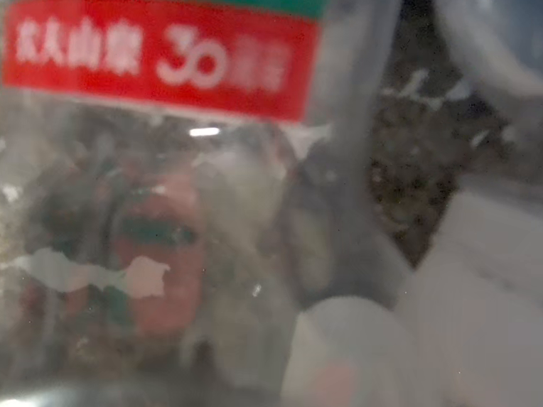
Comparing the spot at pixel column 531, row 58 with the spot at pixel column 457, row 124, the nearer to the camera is the spot at pixel column 531, row 58.
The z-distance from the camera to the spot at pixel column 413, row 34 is 0.094 m.
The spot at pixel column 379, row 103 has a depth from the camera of 0.095 m.
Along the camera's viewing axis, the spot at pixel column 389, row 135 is 0.097 m out.
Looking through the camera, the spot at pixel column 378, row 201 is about 0.099 m away.
